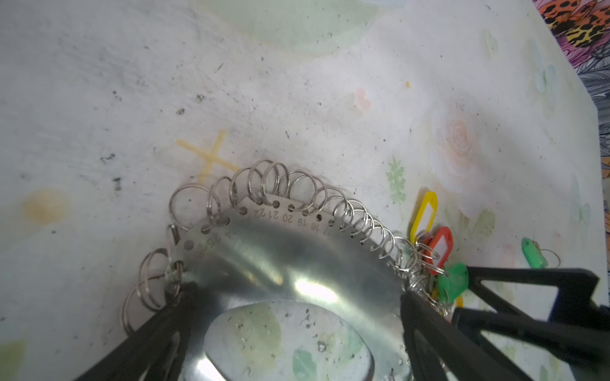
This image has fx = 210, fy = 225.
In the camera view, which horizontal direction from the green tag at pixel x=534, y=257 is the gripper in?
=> Left
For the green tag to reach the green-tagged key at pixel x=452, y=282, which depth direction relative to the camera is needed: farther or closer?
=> Closer
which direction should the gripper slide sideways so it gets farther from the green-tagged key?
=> Left
